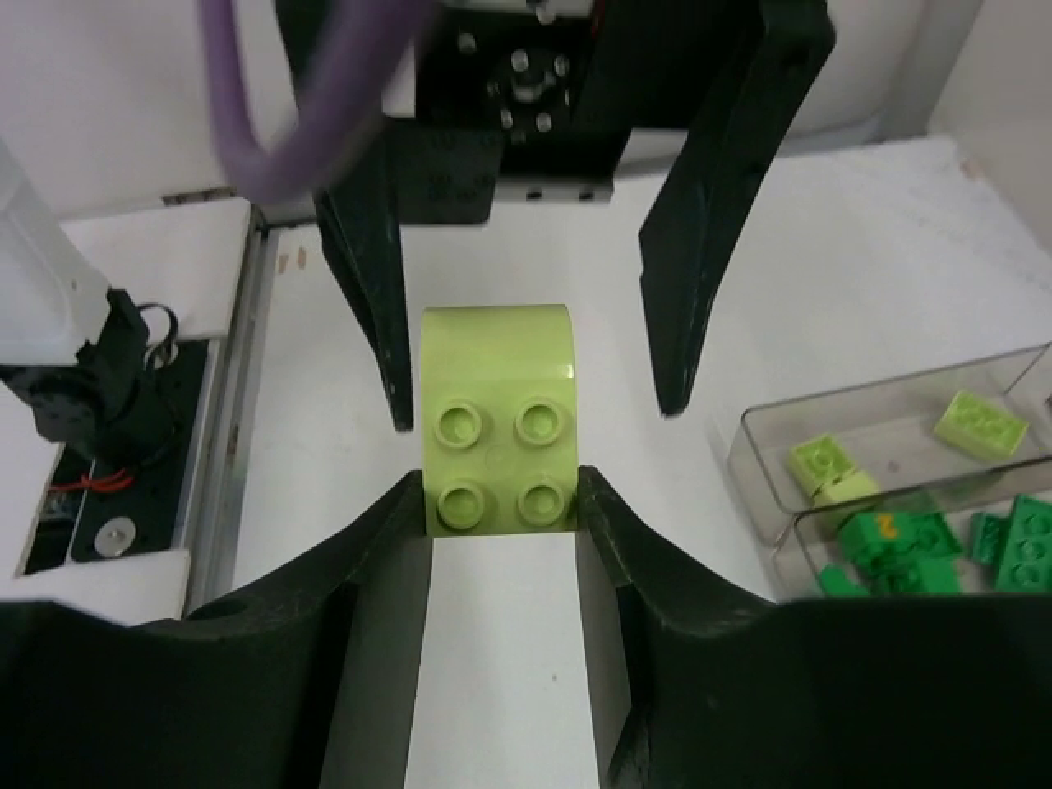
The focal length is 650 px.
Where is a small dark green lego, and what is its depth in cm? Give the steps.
Location: (988, 526)
Opposite edges: (989, 565), (991, 515)
Size in pixels = sqrt((991 - 989)^2 + (565 - 515)^2) = 50 px
Actual size ≈ 3.2 cm
Depth = focal length * actual size / size in pixels = 650 * 3.2 / 50 = 41.6 cm
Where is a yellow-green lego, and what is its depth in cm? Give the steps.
Location: (498, 370)
Opposite edges: (495, 308), (500, 534)
Size in pixels = sqrt((500 - 495)^2 + (534 - 308)^2) = 226 px
Actual size ≈ 4.9 cm
Depth = focal length * actual size / size in pixels = 650 * 4.9 / 226 = 14.1 cm
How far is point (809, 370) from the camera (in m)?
0.513
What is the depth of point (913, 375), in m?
0.439
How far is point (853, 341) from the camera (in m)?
0.526
